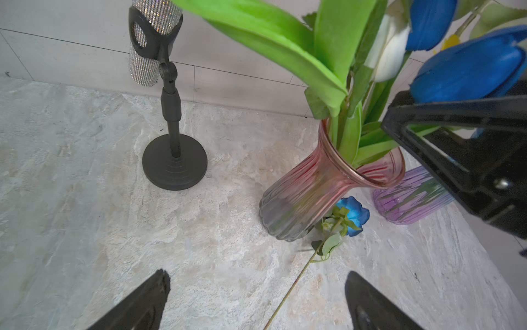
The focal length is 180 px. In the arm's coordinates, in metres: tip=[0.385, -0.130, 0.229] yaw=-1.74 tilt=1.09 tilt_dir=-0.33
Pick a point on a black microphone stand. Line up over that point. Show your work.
Black microphone stand: at (173, 159)
Going straight down, the gripper lands at: (212, 295)
Offset right in the picture ≈ -0.097 m
Offset up in the picture ≈ 0.193 m
Picture right, in the arm's axes = (cos(yaw), sin(yaw)) = (cos(-1.74), sin(-1.74)) = (-0.168, -0.986)
Picture up, in the arm's axes = (-sin(yaw), cos(yaw)) = (0.986, -0.168)
Move = offset right * picture right + offset up * picture up = -0.097 * (-0.168, -0.986) + 0.193 * (0.986, -0.168) = (0.207, 0.063) m
Target = tip + move = (0.385, -0.130) + (0.207, 0.063) = (0.592, -0.067) m
Length of the move = sqrt(0.207^2 + 0.063^2) = 0.216 m
Lined up before moving (within 0.02 m)? 0.216 >= 0.02, so no
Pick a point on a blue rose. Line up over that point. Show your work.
Blue rose: at (353, 214)
Going straight down, the gripper lands at: (212, 295)
Offset right in the picture ≈ 0.244 m
Offset up in the picture ≈ 0.121 m
Picture right, in the arm's axes = (cos(yaw), sin(yaw)) = (cos(-1.74), sin(-1.74)) = (-0.168, -0.986)
Picture up, in the arm's axes = (-sin(yaw), cos(yaw)) = (0.986, -0.168)
Move = offset right * picture right + offset up * picture up = 0.244 * (-0.168, -0.986) + 0.121 * (0.986, -0.168) = (0.078, -0.261) m
Target = tip + move = (0.385, -0.130) + (0.078, -0.261) = (0.463, -0.391) m
Length of the move = sqrt(0.078^2 + (-0.261)^2) = 0.272 m
Lined up before moving (within 0.02 m)? 0.272 >= 0.02, so no
